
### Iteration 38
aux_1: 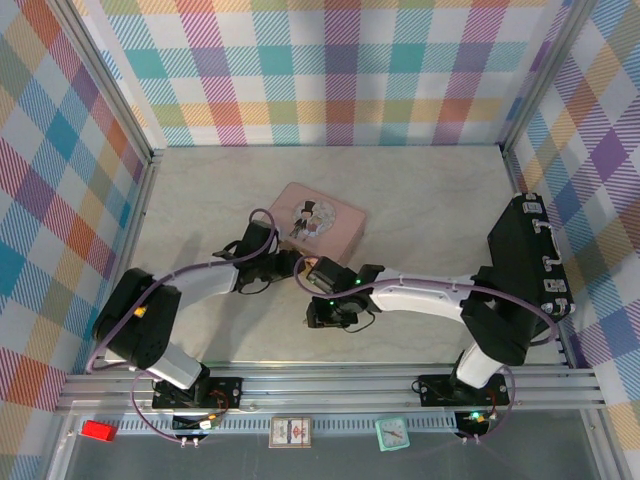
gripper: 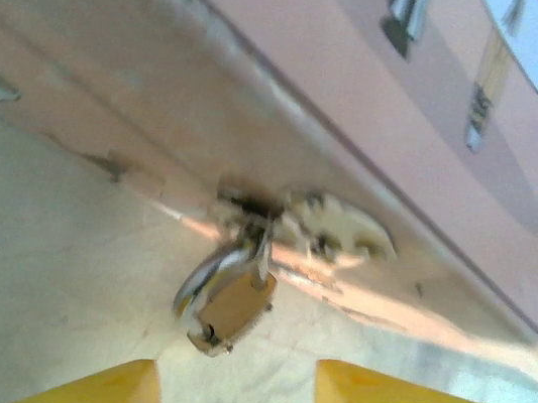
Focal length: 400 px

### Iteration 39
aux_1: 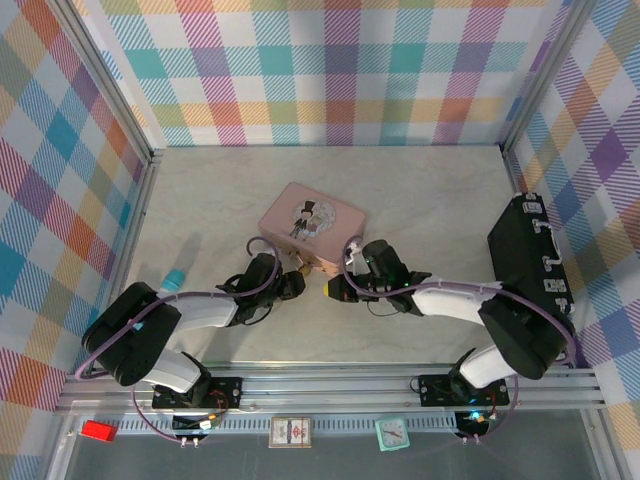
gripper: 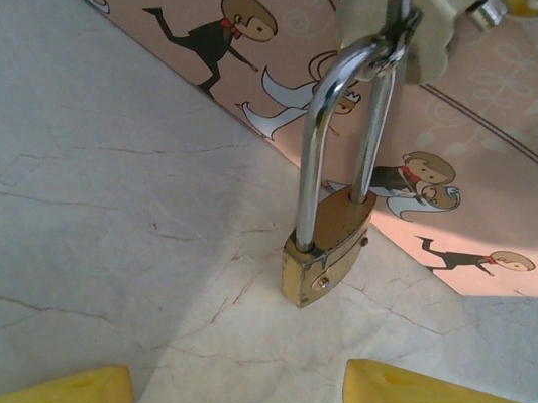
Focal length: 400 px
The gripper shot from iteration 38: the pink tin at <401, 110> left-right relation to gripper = right
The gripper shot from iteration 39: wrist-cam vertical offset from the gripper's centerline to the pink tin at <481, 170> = 4.5 centimeters up
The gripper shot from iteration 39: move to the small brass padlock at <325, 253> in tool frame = 2.2 centimeters right, 2.5 centimeters up, 1.6 centimeters forward
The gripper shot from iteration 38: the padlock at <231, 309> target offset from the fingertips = 0.1 centimeters left, 0.4 centimeters up, 2.3 centimeters forward
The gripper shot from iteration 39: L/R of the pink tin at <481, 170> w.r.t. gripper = right
